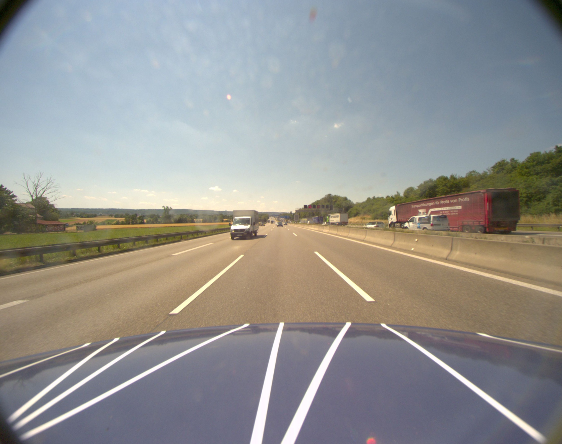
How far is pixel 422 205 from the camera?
1021 inches

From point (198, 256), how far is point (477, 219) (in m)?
24.2

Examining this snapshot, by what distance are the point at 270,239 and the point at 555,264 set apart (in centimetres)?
1660

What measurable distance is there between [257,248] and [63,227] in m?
74.7

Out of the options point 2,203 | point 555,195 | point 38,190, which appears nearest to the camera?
point 555,195

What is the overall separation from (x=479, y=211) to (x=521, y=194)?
2.84 meters

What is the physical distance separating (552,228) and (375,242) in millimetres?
24650

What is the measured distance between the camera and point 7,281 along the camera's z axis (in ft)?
21.9

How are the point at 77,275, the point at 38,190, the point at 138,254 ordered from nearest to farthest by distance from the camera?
the point at 77,275 < the point at 138,254 < the point at 38,190

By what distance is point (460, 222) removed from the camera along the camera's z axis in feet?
66.7

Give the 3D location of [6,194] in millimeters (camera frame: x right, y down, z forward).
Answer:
(-60647, -6450, 43382)

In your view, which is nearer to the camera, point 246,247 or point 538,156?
point 246,247

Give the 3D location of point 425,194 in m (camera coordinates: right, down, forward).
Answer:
(42.22, -8.75, 57.93)

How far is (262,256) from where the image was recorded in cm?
987

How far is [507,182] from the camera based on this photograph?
37057 millimetres

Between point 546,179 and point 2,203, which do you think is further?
point 2,203

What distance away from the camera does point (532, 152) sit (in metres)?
32.8

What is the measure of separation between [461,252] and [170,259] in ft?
38.6

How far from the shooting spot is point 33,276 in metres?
7.25

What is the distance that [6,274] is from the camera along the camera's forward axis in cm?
714

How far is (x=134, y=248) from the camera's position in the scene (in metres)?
13.4

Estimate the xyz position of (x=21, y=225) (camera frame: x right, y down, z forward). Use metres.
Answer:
(-59.74, 0.33, 45.19)

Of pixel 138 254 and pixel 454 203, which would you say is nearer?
pixel 138 254
